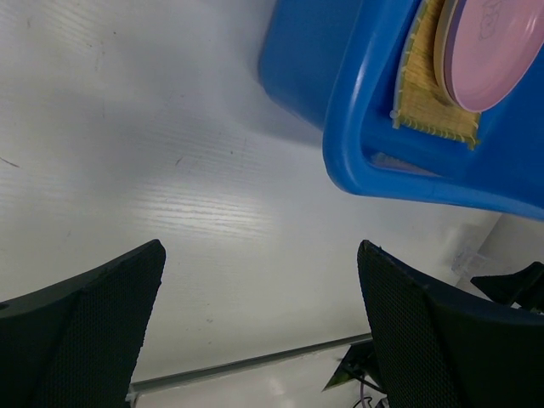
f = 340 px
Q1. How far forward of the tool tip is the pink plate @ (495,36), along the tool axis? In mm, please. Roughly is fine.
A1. 334

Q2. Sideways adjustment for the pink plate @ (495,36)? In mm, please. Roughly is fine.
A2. right by 274

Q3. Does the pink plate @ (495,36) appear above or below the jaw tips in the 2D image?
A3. above

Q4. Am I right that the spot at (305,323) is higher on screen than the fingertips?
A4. no

